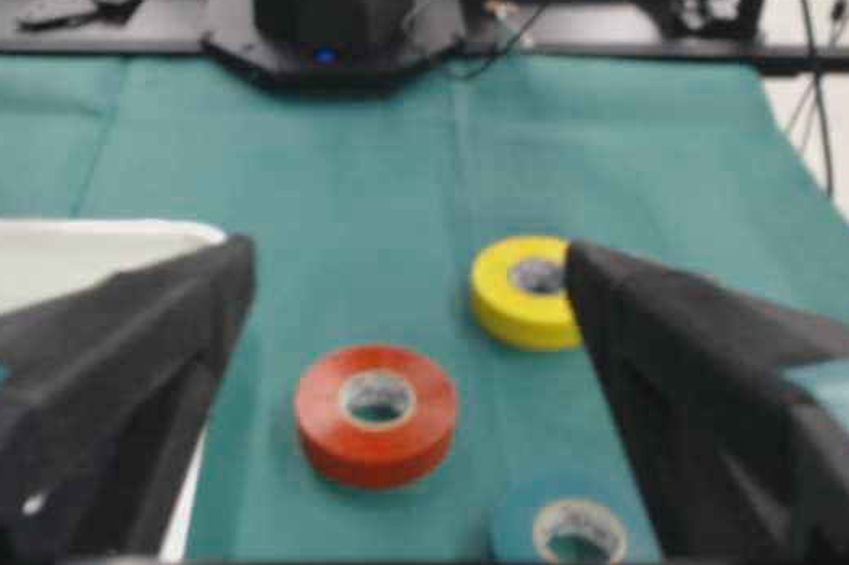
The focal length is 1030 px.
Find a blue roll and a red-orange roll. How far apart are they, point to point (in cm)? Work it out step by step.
Blue roll: pixel (567, 517), depth ≈ 42.8 cm
Red-orange roll: pixel (376, 407), depth ≈ 49.1 cm
Difference across the image ≈ 8.7 cm
Depth difference = 49.1 - 42.8 = 6.3 cm
Distance = sqrt(difference across the image^2 + depth difference^2) = sqrt(8.7^2 + 6.3^2) = 10.7 cm
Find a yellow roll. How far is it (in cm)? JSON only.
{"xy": [520, 302], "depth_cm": 52.8}
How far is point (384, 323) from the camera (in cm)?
54.6
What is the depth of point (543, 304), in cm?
52.6
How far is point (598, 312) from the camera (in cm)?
15.5
